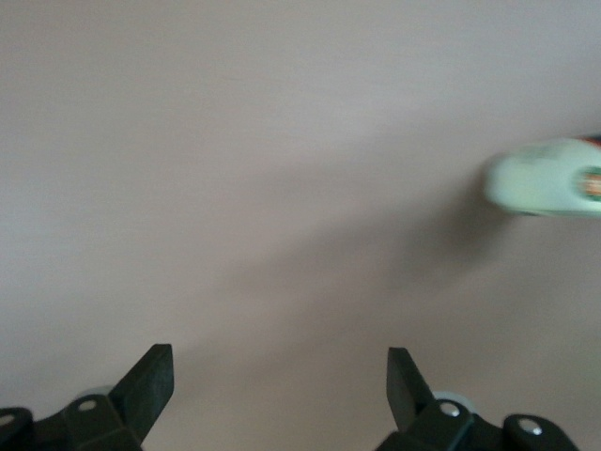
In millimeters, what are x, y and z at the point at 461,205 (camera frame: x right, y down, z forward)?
(169, -26, 387)

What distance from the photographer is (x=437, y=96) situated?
0.371m

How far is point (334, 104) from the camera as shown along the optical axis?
339 mm

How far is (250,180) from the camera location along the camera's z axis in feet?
1.060

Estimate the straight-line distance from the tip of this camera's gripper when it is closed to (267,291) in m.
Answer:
0.172

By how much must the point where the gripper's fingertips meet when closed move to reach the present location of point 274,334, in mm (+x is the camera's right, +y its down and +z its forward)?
(-17, 36, 176)

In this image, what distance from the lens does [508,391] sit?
42.6cm

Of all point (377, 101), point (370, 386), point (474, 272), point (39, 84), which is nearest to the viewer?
point (39, 84)

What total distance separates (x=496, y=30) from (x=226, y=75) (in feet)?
0.960

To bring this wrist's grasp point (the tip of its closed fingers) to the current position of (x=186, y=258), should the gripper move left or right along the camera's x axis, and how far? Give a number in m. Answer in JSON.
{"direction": "left", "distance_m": 0.090}

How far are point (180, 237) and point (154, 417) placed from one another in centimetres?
19.4

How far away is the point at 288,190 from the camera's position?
0.333 metres

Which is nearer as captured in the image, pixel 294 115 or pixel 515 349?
pixel 294 115

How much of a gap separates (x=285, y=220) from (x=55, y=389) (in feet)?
0.766

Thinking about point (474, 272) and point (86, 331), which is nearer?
point (86, 331)

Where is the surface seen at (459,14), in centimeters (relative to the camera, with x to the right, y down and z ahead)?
(16.1, -22.1, 37.2)

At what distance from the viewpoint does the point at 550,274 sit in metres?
0.430

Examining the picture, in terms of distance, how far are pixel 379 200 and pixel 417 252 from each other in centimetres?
6.9

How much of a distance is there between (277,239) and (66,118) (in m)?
0.194

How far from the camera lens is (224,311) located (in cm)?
32.5

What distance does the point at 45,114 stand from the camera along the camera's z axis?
0.904ft

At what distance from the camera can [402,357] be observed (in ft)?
0.452

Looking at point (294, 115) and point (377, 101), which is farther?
point (377, 101)

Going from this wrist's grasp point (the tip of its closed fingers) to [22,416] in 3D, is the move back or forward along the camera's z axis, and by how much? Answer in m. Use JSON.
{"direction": "back", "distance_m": 0.067}

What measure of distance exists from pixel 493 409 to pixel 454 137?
0.315 m

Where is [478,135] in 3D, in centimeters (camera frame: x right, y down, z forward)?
(18.7, -10.0, 38.8)

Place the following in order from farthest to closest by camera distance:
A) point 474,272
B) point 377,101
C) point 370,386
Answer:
point 474,272 → point 370,386 → point 377,101
